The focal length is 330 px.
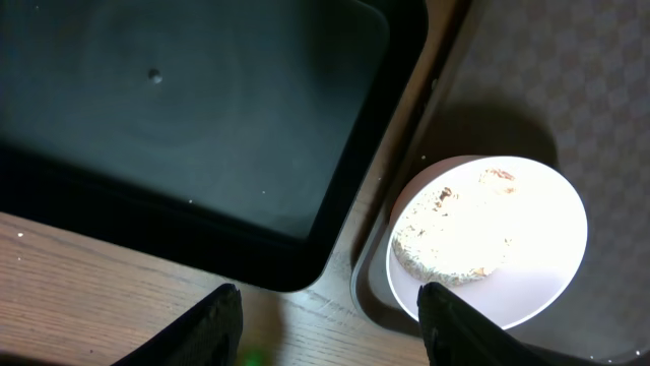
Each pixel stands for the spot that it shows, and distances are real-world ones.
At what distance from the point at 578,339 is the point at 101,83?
415mm

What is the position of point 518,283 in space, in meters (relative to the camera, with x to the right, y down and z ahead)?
(0.132, 0.068, 0.226)

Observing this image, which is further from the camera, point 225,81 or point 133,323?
point 133,323

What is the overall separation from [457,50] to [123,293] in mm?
293

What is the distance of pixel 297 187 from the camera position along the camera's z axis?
22.6 centimetres

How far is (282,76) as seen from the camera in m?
0.202

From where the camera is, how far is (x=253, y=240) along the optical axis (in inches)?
9.31

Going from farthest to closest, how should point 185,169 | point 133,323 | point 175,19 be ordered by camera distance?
point 133,323 → point 185,169 → point 175,19

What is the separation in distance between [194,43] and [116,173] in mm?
101

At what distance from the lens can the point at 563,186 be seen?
200 millimetres

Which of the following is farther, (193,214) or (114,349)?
(114,349)

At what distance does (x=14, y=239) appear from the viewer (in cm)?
23.2

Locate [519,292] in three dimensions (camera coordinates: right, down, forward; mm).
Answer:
(131, 74, 224)

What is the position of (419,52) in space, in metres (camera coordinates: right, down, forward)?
(0.046, -0.066, 0.166)

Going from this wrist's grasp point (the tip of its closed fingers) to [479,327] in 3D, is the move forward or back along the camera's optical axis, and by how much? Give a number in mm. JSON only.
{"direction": "back", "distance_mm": 30}

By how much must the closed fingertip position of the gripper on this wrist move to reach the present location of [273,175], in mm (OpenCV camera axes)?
(-35, -40, 128)

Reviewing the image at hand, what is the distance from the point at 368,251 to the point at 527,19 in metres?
0.180

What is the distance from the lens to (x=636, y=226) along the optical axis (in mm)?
249

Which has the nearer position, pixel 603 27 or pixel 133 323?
pixel 603 27

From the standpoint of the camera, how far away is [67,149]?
0.212 metres

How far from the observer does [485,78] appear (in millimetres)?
208

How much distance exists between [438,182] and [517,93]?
76 millimetres

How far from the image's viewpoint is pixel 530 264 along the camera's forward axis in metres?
0.224

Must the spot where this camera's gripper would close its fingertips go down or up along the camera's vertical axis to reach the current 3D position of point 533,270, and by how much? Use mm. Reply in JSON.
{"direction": "down", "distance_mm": 25}

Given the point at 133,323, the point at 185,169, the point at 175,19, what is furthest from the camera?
the point at 133,323

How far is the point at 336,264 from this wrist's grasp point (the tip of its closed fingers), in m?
0.159

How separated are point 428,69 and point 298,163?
102mm
